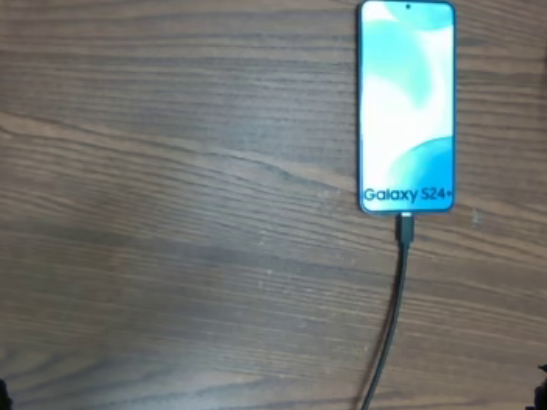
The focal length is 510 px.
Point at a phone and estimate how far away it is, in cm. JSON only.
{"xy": [404, 25], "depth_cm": 37.3}
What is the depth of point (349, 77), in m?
0.378
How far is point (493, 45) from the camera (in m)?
0.394
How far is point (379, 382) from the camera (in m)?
0.398
